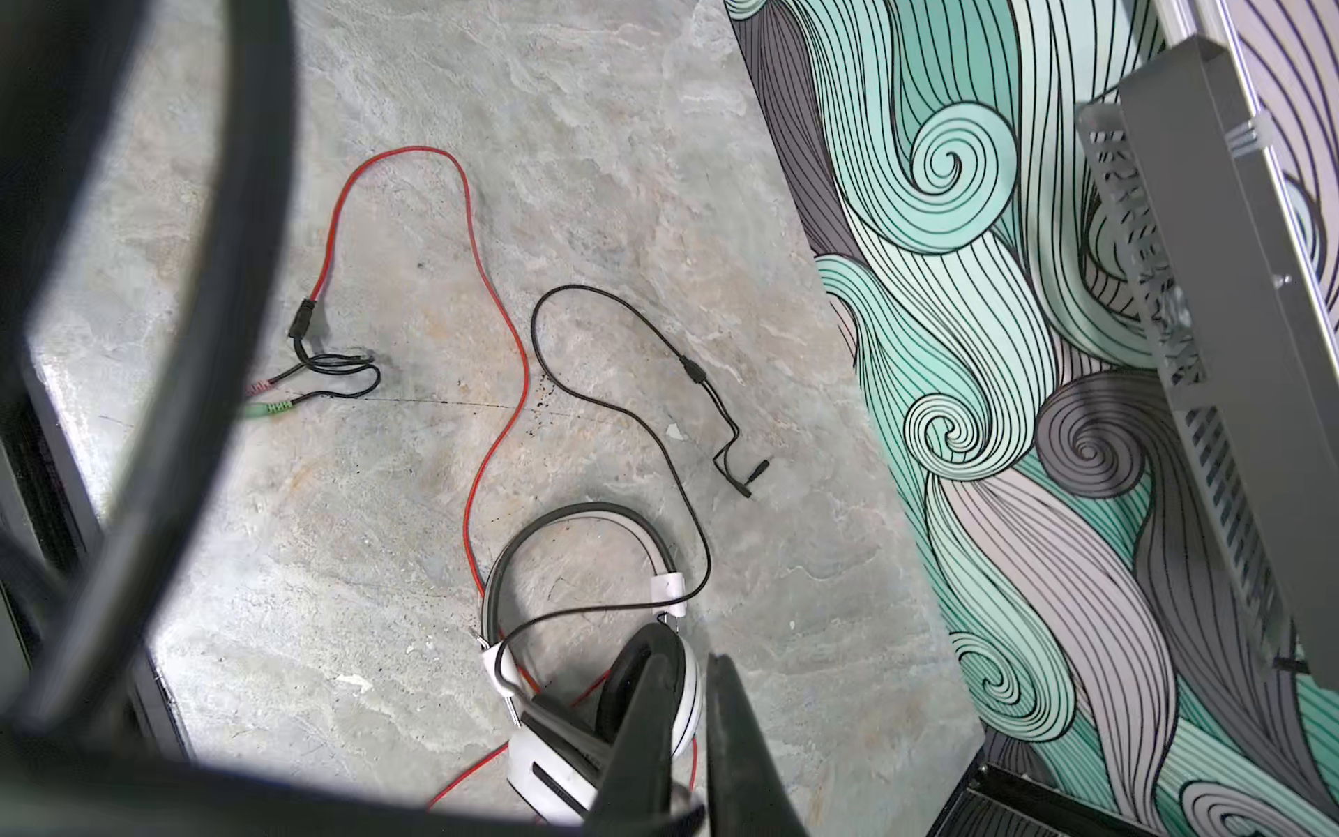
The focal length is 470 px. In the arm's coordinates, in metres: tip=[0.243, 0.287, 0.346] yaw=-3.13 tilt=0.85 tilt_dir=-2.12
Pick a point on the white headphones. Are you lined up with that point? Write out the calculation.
White headphones: at (551, 768)
Where the gripper would land if lowered vertically: (467, 565)
Error right in the image ≈ 0.051 m
Error up in the image ≈ -0.117 m
Image right, in the arm's axes = (cos(yaw), sin(yaw)) = (cos(-3.13), sin(-3.13)) = (-1.000, -0.012)
Image up, in the arm's axes = (-sin(yaw), cos(yaw)) = (0.012, -1.000)
Move = error right × image right + error up × image up = 0.051 × (-1.000, -0.012) + (-0.117) × (0.012, -1.000) = (-0.052, 0.116) m
Goal = tip + move = (0.243, 0.287) + (-0.052, 0.116) = (0.191, 0.403) m
Distance to move = √((-0.052)² + 0.116²) = 0.127 m
Lined up (within 0.02 m)? 0.127 ≥ 0.02, so no
